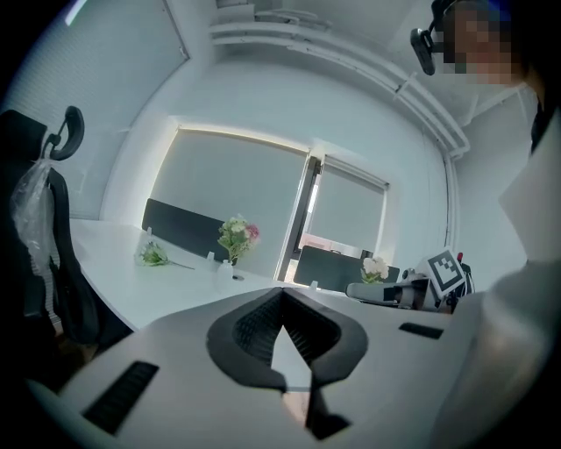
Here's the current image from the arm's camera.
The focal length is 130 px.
Seen from the camera, the spot at pixel (177, 261) lies at a depth of 55.3 centimeters.
Comparing the spot at pixel (218, 130) with the spot at pixel (204, 235), the object at greater depth is the spot at pixel (218, 130).
In camera coordinates, the spot at pixel (252, 124) has a depth of 85.4 centimeters.
From the spot at pixel (204, 235) to the spot at pixel (177, 261) it is 22.1 centimeters.
From the spot at pixel (190, 241) to the spot at pixel (218, 130) it is 94.3 centimeters.
The distance from the camera to the spot at pixel (190, 241) is 72.3 centimeters.
Between the spot at pixel (394, 188) and the spot at pixel (251, 119), the more distant from the lens is the spot at pixel (394, 188).
